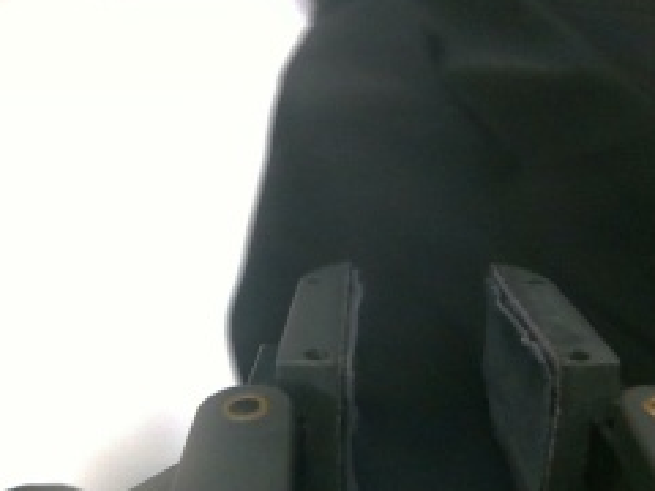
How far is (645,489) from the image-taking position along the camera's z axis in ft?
0.19

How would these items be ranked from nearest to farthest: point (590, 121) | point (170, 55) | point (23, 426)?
1. point (23, 426)
2. point (590, 121)
3. point (170, 55)

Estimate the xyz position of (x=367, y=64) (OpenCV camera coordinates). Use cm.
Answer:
(1.4, -6.1, 20.3)

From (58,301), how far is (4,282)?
0.02 meters

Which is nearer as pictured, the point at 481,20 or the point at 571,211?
the point at 571,211

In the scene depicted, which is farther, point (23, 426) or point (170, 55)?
point (170, 55)

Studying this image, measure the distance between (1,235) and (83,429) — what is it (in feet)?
0.24

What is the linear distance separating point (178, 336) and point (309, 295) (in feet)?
0.23

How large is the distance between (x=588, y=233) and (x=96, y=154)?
15.4 centimetres

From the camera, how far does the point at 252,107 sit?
0.20 m

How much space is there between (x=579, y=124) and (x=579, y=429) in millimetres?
131

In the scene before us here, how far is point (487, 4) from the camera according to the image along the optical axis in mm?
208

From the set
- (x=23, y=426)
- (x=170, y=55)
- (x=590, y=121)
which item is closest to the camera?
(x=23, y=426)

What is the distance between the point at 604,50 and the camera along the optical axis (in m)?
0.20

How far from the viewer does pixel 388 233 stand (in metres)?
0.17

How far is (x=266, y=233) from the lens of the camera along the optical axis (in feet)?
0.56

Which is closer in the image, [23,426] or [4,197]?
[23,426]

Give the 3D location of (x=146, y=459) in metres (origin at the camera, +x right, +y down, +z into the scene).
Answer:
(-0.042, 0.049, 0.137)

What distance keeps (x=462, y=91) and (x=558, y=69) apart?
3.1 cm

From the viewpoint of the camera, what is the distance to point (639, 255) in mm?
160

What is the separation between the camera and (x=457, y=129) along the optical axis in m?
0.19

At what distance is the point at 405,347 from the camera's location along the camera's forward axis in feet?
0.49

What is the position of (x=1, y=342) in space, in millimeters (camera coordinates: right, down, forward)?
(-88, 27, 166)
